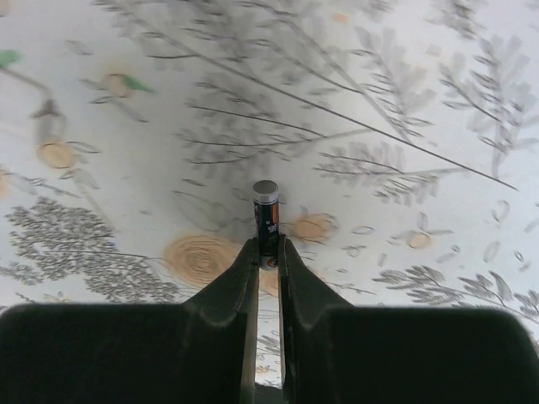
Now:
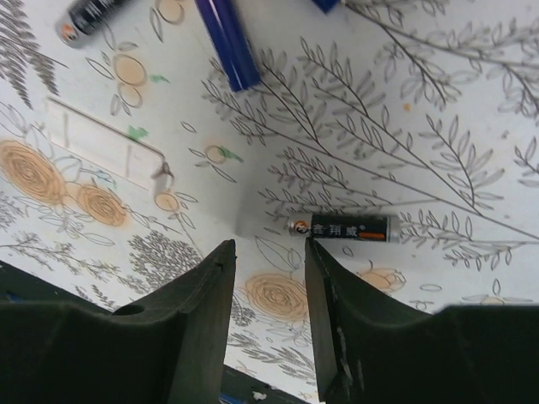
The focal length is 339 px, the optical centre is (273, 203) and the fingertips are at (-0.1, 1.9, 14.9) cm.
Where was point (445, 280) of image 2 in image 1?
[376, 220]
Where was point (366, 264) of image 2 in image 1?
[299, 212]
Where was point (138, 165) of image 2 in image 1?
[10, 105]
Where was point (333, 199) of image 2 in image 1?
[262, 137]
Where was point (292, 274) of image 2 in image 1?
[218, 233]
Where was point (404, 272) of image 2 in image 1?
[337, 216]
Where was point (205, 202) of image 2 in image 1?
[109, 151]
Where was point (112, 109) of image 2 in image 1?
out of view
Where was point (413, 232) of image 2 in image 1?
[346, 168]
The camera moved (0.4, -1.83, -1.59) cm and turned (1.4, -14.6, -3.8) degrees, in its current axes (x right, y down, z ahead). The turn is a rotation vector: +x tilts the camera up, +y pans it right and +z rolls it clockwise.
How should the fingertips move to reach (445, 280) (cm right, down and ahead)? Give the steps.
In image 1: (376, 220)
Lens distortion: small
With the camera's turn undone = (376, 220) rotated by (-1.4, 14.6, 3.8) degrees = (479, 242)
Parallax in y = 242 - 280 = -38 px
Pixels from centre = 242 - 203 = 39 px
Depth = (focal length × move down - pixels from centre × move ahead) / parallax = (339 × (-1.83) - 39 × (-1.59)) / (-38) = (-620.37 - (-62.01)) / (-38) = -558.36 / (-38) = 14.7 cm
Right of the camera ≈ 7.6 cm
Down from the camera ≈ 3.4 cm
Offset = (right, down, depth) - fingertips = (7.6, 3.4, 14.7) - (-0.1, 1.9, 14.9) = (7.7, 1.5, -0.2) cm
Is that point where the fingertips would close? no
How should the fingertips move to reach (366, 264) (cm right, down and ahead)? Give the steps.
In image 1: (299, 212)
Lens distortion: small
With the camera's turn undone = (299, 212) rotated by (-1.4, 14.6, 3.8) degrees = (389, 226)
Parallax in y = 226 - 264 = -38 px
Pixels from centre = 226 - 203 = 23 px
Depth = (focal length × move down - pixels from centre × move ahead) / parallax = (339 × (-1.83) - 23 × (-1.59)) / (-38) = (-620.37 - (-36.57)) / (-38) = -583.8 / (-38) = 15.4 cm
Right of the camera = (x - centre x) × depth / focal length = (366 - 273) × 15.4 / 339 = 4.2 cm
Down from the camera = (y - centre y) × depth / focal length = (264 - 203) × 15.4 / 339 = 2.8 cm
Offset = (right, down, depth) - fingertips = (4.2, 2.8, 15.4) - (-0.1, 1.9, 14.9) = (4.3, 0.9, 0.5) cm
Is that point where the fingertips would close? maybe
